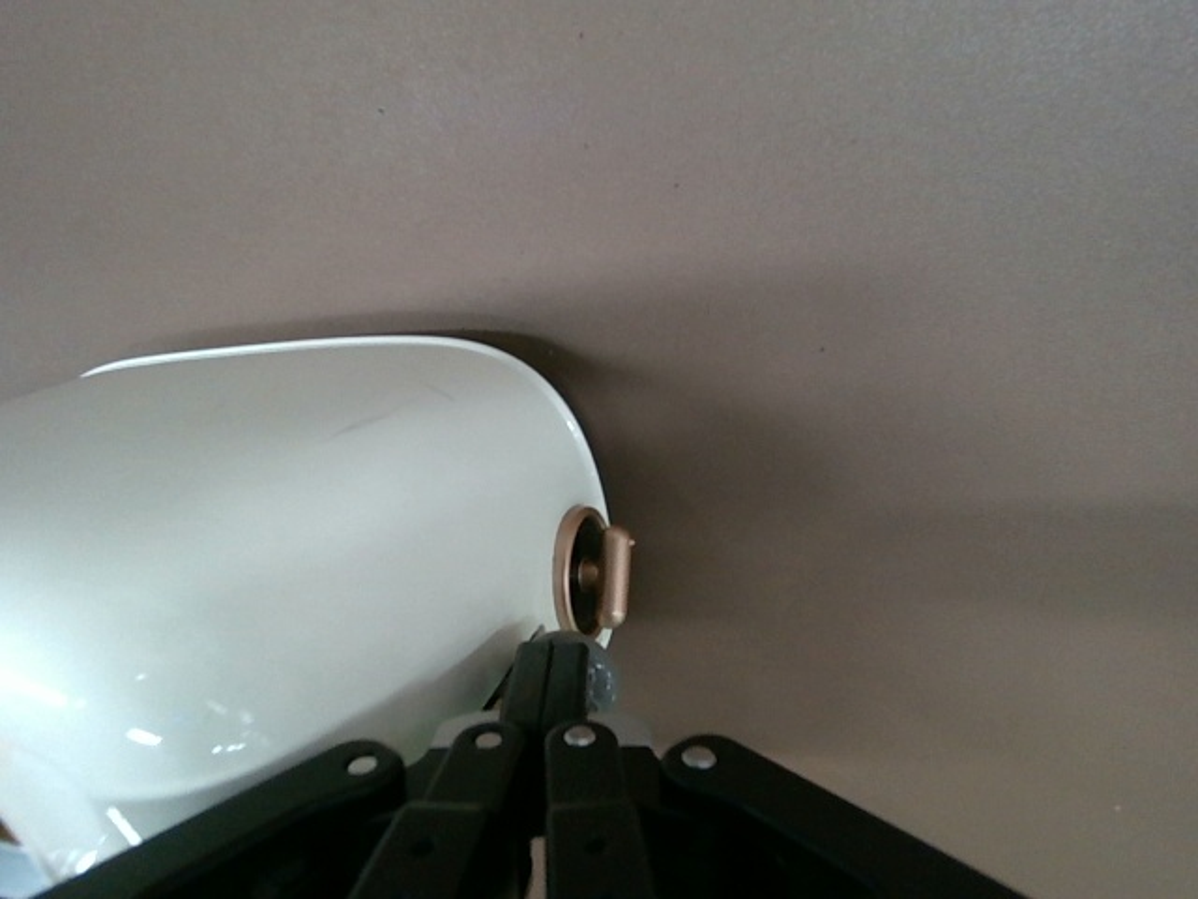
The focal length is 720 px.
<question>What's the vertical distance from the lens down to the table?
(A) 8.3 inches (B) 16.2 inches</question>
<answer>A</answer>
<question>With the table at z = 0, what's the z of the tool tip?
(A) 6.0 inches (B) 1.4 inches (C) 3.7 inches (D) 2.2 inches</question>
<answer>C</answer>
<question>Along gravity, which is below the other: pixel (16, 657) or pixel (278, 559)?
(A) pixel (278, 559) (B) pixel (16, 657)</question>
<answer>A</answer>
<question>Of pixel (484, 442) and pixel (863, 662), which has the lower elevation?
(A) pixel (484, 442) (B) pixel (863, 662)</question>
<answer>B</answer>
